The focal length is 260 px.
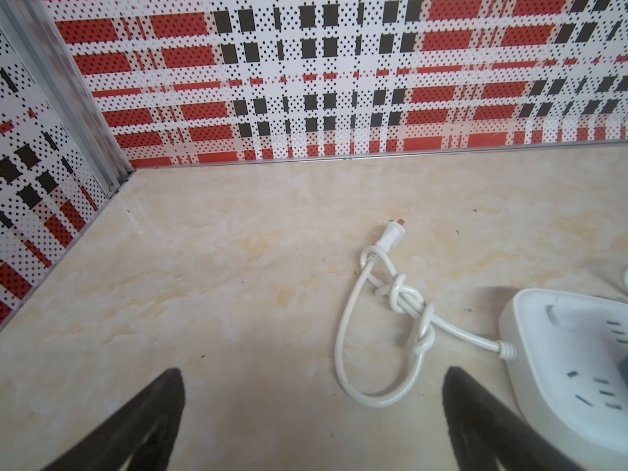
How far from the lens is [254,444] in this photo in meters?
0.17

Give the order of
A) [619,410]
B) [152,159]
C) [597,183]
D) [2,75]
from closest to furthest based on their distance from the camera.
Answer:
1. [619,410]
2. [2,75]
3. [597,183]
4. [152,159]

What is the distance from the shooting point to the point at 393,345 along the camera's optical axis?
20.8 cm

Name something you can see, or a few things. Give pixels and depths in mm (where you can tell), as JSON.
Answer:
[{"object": "knotted white cord", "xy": [403, 301]}, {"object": "white square socket block", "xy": [550, 355], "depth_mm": 173}]

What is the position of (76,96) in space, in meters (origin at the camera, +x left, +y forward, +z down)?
(0.324, 0.357, -0.177)

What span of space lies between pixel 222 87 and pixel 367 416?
0.42 m

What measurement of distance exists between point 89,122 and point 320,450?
47.8 centimetres

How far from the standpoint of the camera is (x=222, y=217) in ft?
1.07

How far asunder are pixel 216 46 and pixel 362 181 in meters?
0.26

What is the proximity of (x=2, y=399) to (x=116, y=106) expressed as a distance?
0.36 metres

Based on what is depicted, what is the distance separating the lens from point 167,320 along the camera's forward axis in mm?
230

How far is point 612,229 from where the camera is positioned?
28.5cm

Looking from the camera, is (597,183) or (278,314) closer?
(278,314)

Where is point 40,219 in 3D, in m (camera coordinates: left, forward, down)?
(0.348, 0.333, -0.018)

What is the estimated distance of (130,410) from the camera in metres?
0.07

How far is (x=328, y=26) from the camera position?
353 millimetres

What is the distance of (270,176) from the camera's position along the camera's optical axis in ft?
1.27

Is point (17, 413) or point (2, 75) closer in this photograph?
point (17, 413)
